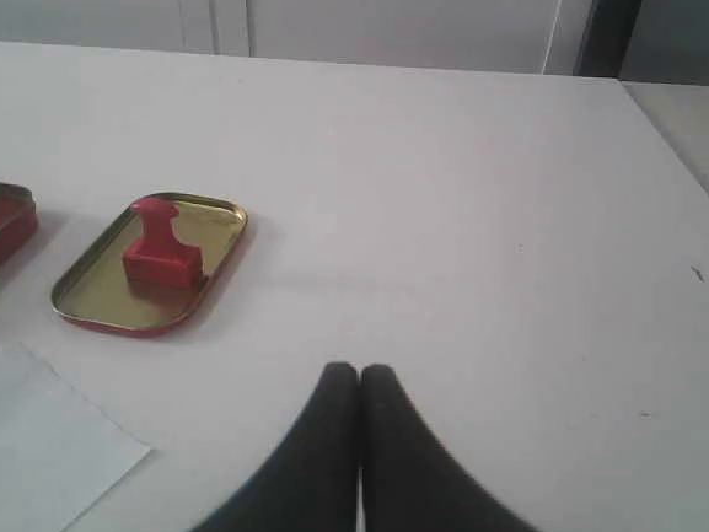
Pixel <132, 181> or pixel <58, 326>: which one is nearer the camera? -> pixel <58, 326>
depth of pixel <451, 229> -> roughly 44.1 centimetres
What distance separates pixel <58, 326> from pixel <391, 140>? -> roughly 31.9 centimetres
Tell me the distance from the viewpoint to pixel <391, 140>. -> roughly 54.7 centimetres
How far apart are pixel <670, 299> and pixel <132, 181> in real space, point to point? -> roughly 39.1 centimetres
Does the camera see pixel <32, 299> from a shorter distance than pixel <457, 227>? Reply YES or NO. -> YES
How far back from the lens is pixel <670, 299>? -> roughly 39.0 centimetres
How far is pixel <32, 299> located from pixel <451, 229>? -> roughly 27.7 centimetres
